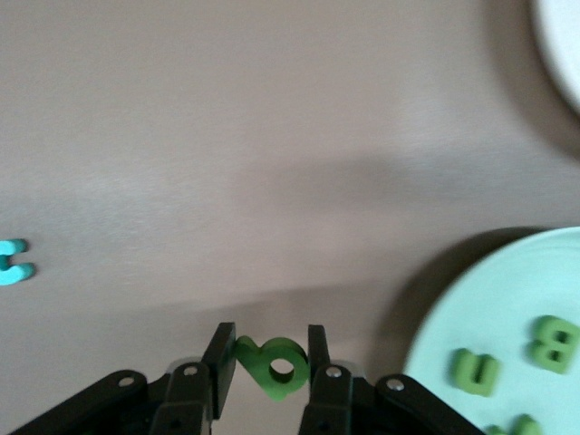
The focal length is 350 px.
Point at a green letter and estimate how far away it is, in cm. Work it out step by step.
Pixel: (553, 349)
Edge pixels: (544, 368), (562, 319)
Span in the image = √((562 − 544)² + (368 − 319)²) = 52 px
Actual span ≈ 3.1 cm
Distance = focal length × actual span / span in the image = 350 × 3.1 / 52 = 20.9 cm
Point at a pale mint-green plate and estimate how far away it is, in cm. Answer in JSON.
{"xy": [488, 312], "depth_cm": 20.9}
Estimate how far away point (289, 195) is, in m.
0.203
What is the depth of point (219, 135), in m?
0.198
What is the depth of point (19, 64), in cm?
18.9
